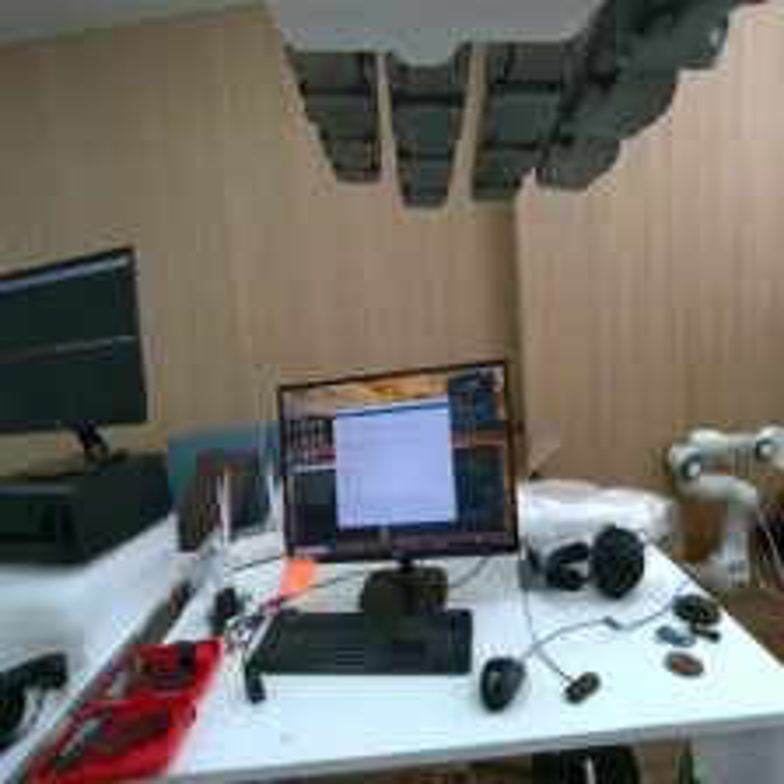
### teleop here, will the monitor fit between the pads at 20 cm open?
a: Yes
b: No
b: No

